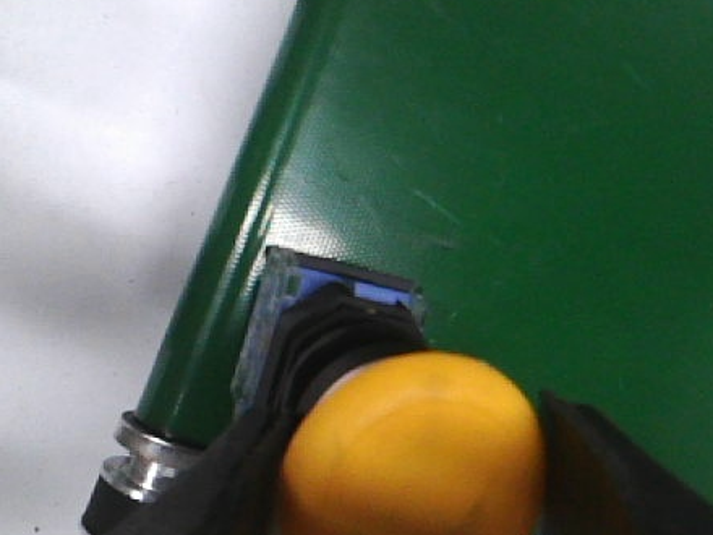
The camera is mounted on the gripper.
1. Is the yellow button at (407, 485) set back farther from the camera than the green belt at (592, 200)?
No
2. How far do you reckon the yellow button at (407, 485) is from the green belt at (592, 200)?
11.5cm
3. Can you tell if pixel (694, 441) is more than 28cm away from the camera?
No
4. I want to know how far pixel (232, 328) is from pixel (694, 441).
13.1cm
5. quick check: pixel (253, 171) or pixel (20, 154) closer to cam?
Pixel (253, 171)
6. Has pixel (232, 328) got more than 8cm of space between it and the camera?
Yes
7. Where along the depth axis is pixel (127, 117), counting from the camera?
23.0cm
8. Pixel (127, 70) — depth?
22.9cm
